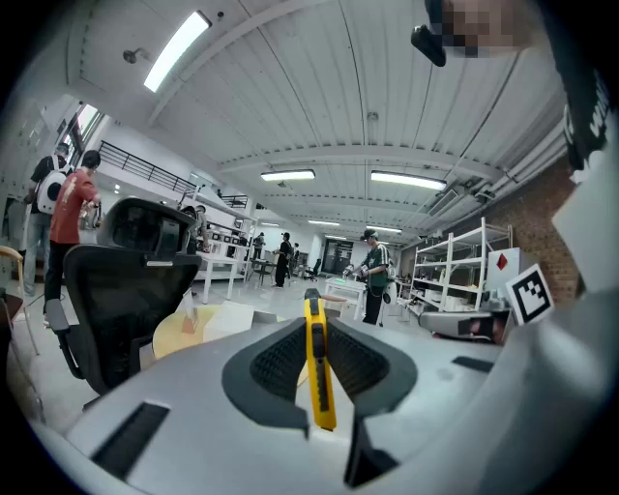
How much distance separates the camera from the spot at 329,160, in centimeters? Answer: 256.1 cm.
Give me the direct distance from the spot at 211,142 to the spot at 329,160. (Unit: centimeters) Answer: It's about 246.8 cm.
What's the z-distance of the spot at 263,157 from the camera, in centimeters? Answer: Roughly 261.6 cm from the viewpoint.
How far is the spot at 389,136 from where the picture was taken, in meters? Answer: Around 1.678 m.
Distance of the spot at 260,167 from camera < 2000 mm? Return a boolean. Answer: false
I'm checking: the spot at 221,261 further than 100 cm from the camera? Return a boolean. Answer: true
